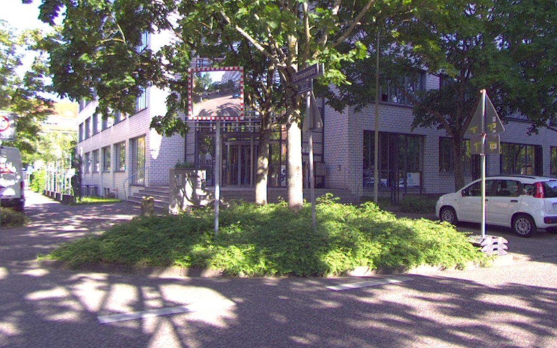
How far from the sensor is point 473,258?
8.03 metres

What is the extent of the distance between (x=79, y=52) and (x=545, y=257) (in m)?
11.5

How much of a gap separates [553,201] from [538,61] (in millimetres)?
4770

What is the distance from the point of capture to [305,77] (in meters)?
7.90

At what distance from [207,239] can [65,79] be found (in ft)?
21.7

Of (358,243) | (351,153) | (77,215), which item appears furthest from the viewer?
(351,153)

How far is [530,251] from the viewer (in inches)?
349

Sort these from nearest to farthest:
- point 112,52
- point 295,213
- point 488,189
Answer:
point 295,213
point 112,52
point 488,189

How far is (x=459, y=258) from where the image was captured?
7782 millimetres

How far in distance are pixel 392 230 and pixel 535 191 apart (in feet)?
19.2

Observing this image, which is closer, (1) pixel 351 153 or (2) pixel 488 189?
(2) pixel 488 189

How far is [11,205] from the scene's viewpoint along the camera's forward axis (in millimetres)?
14837

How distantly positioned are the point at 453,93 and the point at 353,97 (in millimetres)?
4367

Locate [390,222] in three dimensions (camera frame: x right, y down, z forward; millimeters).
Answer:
(2137, 888, 8602)

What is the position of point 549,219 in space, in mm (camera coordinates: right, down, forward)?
(6937, 1123, 11565)

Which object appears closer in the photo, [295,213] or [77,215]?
[295,213]

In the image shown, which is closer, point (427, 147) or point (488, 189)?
point (488, 189)

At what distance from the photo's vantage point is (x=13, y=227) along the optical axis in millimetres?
12437

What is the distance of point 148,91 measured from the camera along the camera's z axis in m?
25.3

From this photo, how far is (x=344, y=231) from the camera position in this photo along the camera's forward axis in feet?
25.5

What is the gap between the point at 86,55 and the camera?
1162 centimetres

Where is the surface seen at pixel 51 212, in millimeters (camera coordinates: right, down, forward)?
(-8385, 1358, 16569)

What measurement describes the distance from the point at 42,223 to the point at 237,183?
8.80 metres
